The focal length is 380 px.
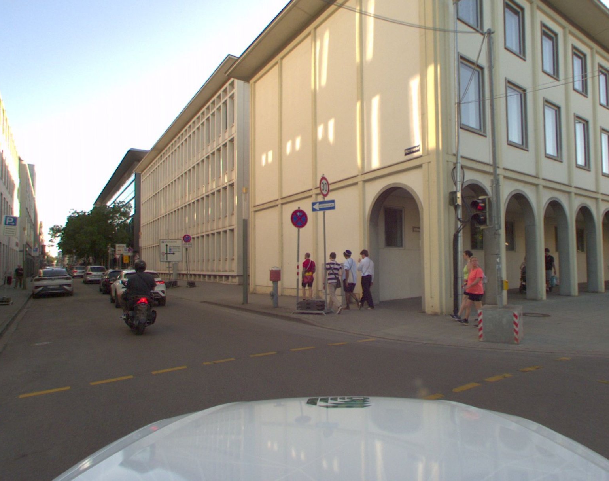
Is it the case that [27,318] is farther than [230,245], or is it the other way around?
[230,245]

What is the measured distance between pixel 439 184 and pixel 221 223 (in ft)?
70.7

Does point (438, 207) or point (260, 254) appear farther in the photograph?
point (260, 254)

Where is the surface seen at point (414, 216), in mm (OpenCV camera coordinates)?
(4266, -898, 14539)

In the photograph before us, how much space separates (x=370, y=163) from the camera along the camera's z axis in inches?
496

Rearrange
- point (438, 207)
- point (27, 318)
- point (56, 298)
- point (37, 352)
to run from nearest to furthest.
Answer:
point (37, 352)
point (438, 207)
point (27, 318)
point (56, 298)

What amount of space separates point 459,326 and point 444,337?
1191 mm

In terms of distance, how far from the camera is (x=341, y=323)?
975 centimetres

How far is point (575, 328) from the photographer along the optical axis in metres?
7.64

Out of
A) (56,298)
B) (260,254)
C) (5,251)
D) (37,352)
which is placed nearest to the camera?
(37,352)

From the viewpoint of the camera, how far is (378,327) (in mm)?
8789

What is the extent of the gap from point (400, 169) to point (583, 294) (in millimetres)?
9276

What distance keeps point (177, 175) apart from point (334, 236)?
33.2 meters

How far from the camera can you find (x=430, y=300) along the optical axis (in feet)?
33.6

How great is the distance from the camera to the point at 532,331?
7.49m

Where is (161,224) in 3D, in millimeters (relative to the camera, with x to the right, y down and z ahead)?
(-16472, -1749, 46048)

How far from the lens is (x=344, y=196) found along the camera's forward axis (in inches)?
541

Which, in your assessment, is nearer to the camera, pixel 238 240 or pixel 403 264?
pixel 403 264

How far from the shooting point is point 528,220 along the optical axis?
1317cm

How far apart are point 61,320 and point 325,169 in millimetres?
10066

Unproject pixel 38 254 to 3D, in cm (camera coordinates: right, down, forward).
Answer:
(-2956, 165, 4543)

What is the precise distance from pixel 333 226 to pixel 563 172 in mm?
9181

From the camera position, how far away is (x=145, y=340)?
26.7 feet
